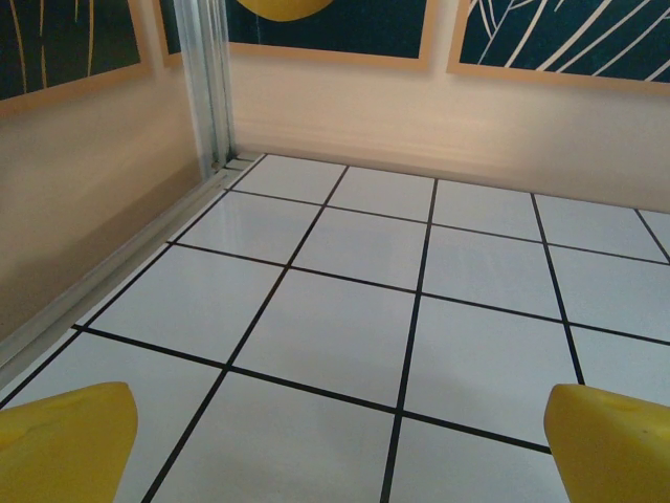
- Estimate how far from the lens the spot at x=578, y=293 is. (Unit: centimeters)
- 30.3 centimeters
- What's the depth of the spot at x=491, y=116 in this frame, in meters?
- 0.441 meters
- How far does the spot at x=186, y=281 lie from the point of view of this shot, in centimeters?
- 30.0 centimeters
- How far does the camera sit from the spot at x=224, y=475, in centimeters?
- 18.8 centimeters
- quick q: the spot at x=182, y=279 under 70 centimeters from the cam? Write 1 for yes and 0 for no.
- 1
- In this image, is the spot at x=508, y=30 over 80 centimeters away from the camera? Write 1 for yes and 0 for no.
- 0
